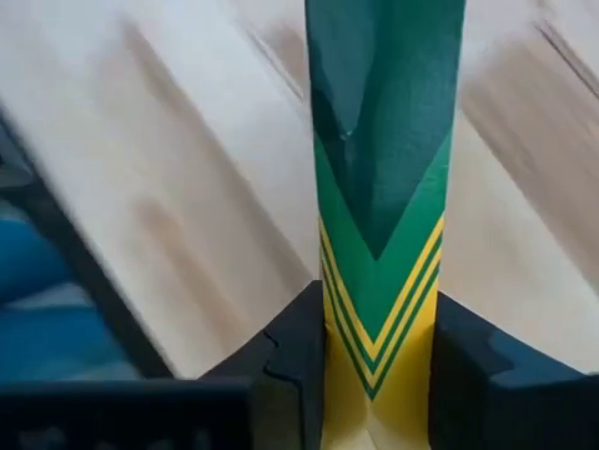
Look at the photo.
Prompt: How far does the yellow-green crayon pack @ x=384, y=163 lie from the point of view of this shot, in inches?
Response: ~2.5 inches

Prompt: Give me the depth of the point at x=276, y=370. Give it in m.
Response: ~0.061 metres

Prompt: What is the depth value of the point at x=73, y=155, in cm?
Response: ~22.7 centimetres

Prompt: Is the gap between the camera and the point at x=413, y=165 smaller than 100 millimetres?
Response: yes

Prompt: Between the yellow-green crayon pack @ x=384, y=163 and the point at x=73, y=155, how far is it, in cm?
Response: ~21.3 centimetres

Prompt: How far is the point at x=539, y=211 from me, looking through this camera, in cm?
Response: ~14.5 centimetres

